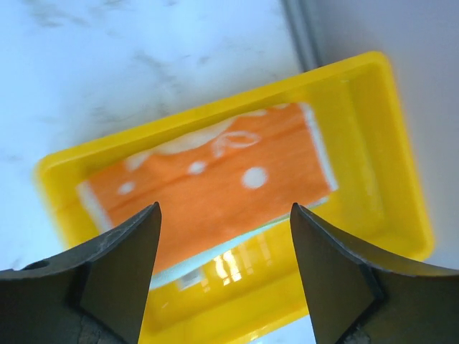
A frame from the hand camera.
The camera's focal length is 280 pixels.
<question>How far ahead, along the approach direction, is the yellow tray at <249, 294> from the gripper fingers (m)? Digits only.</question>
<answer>0.029</answer>
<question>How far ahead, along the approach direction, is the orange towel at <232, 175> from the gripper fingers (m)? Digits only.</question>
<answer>0.109</answer>
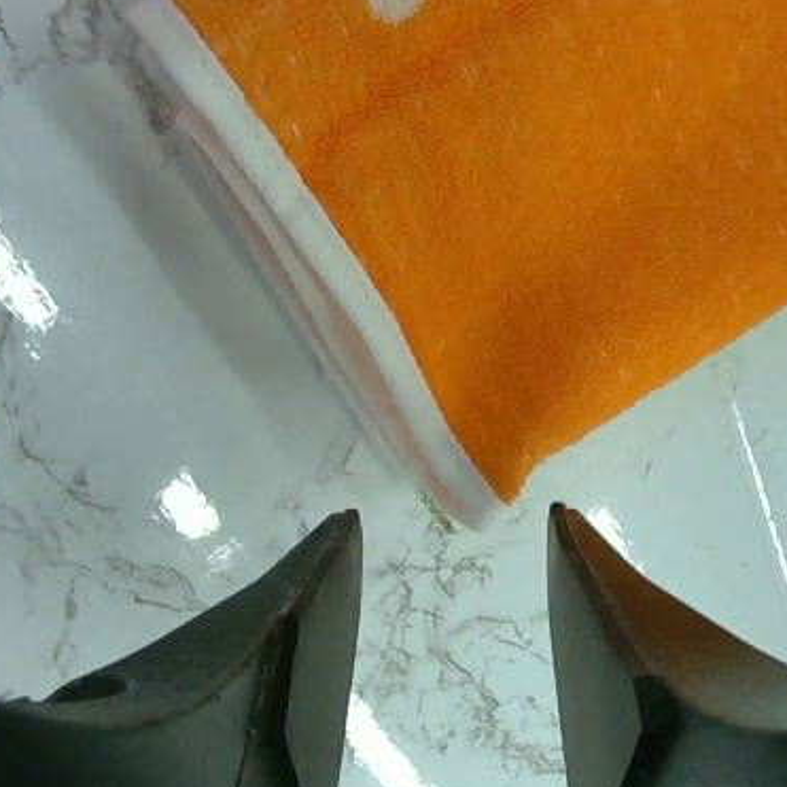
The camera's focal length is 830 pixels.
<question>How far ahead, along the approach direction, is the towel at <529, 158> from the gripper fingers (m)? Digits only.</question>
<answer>0.059</answer>
